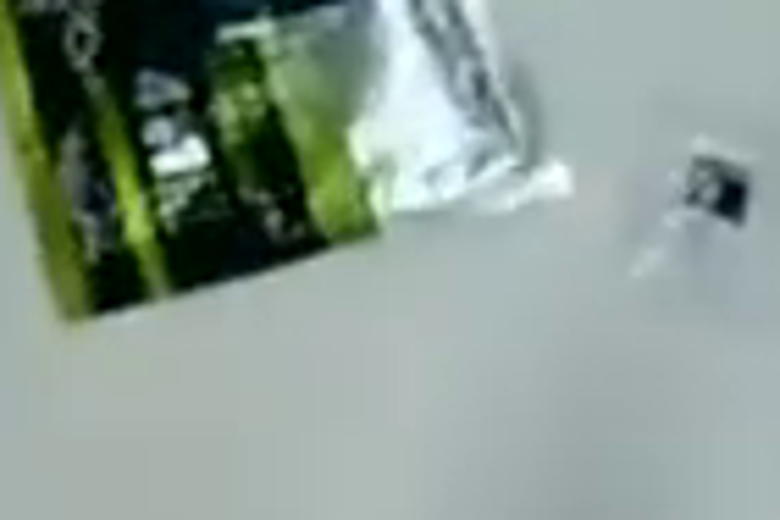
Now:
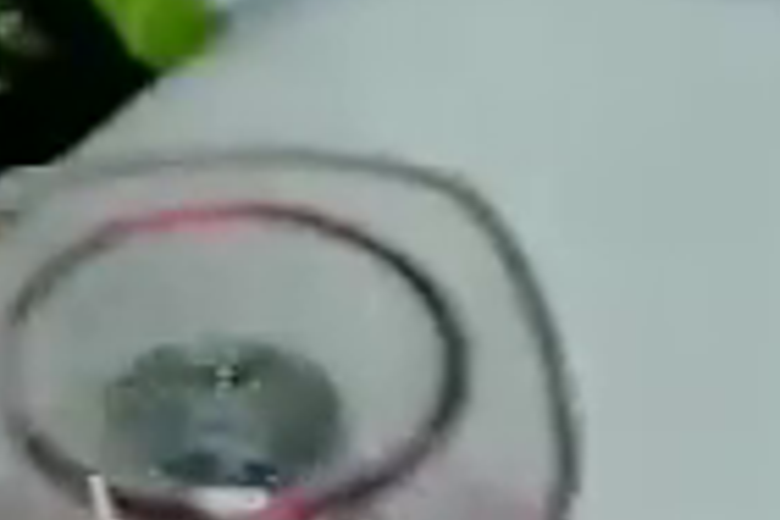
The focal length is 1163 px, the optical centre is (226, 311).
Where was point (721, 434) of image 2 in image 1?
out of view
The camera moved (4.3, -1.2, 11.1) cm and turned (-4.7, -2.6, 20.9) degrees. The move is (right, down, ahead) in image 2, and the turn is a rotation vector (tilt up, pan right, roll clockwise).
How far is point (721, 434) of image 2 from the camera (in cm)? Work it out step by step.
In image 1: out of view, so can't triangulate
Depth ≈ 20.5 cm
